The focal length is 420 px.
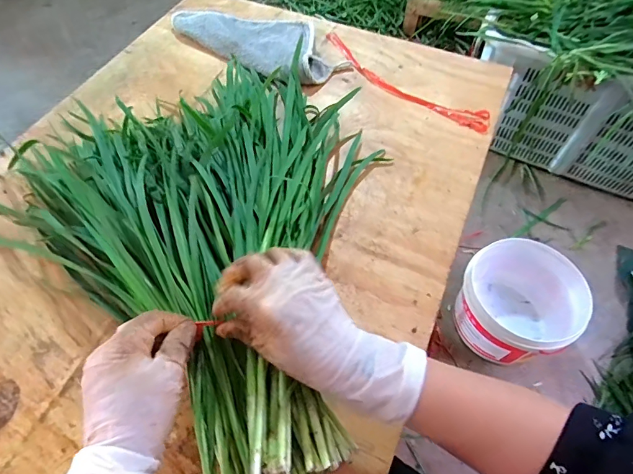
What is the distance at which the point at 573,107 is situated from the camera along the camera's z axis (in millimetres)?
1073

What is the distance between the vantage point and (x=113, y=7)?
188.8 centimetres

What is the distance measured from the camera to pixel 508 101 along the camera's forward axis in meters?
1.159

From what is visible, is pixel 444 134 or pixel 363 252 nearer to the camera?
pixel 363 252

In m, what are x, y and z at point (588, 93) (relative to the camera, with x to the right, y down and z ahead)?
(0.649, -0.344, 0.997)

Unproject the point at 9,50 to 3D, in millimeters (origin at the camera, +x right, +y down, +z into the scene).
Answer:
(-1237, -752, 1680)

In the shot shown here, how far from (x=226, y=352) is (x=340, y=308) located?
0.330ft

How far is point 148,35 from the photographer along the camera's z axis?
2.404 ft

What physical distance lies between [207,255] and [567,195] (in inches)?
50.43

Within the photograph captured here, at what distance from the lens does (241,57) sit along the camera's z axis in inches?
26.50

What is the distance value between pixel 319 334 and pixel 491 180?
1147 millimetres

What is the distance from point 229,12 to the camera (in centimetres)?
75.9

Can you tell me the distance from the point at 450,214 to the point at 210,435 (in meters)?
0.365

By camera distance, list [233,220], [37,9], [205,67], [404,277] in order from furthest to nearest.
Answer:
[37,9], [205,67], [404,277], [233,220]

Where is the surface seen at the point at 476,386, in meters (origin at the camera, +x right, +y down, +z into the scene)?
(0.117, 0.110, 0.306)

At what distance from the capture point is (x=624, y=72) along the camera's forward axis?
0.938 meters

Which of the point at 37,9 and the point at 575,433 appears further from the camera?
the point at 37,9

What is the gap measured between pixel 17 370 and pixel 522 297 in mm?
1022

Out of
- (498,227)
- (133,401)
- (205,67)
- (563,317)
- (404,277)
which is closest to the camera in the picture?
(133,401)

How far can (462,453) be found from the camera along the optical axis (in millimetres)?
302

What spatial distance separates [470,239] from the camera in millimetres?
1183

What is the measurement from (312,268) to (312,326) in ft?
0.169
